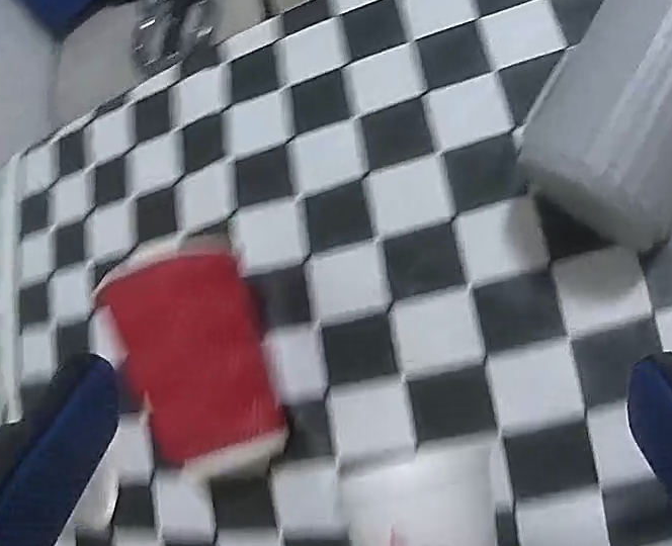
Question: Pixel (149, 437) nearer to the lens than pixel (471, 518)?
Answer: no

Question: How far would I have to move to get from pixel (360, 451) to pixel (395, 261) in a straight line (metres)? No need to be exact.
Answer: ~0.12 m

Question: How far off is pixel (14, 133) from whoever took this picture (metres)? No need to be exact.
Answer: ~0.92 m

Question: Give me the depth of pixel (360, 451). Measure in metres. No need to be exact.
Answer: ~0.36 m

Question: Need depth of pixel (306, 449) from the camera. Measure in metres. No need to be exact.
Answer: ~0.37 m

